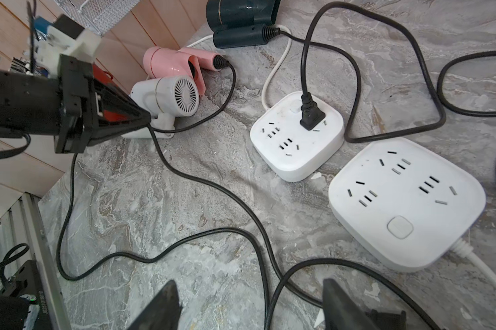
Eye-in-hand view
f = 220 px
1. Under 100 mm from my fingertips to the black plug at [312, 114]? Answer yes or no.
no
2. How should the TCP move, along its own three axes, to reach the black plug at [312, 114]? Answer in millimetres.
right by 66 mm, up by 25 mm and forward by 186 mm
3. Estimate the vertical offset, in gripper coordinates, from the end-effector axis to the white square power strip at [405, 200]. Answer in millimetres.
down by 23 mm
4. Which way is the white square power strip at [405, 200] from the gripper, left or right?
right
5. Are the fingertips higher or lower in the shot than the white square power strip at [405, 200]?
lower
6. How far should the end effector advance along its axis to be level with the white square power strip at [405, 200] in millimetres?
~97 mm
